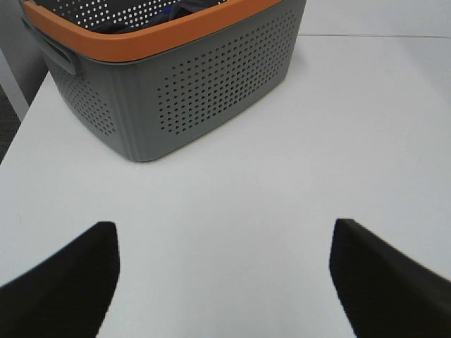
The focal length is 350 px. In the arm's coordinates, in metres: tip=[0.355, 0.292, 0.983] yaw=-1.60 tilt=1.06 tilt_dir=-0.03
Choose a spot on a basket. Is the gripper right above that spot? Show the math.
Basket: at (211, 84)
Going straight down, the gripper lands: below the picture
Offset right in the picture: about -0.011 m
Offset up in the picture: about 0.296 m
Picture right, in the arm's axes = (cos(yaw), sin(yaw)) = (cos(-1.60), sin(-1.60)) = (-0.029, -1.000)
Picture up, in the arm's axes = (-sin(yaw), cos(yaw)) = (1.000, -0.029)
Move = offset right * picture right + offset up * picture up = -0.011 * (-0.029, -1.000) + 0.296 * (1.000, -0.029) = (0.296, 0.002) m
Goal = tip + move = (0.355, 0.292) + (0.296, 0.002) = (0.651, 0.294) m
Length of the move = sqrt(0.296^2 + 0.002^2) = 0.296 m
Lined up (within 0.02 m)? 0.296 >= 0.02, so no
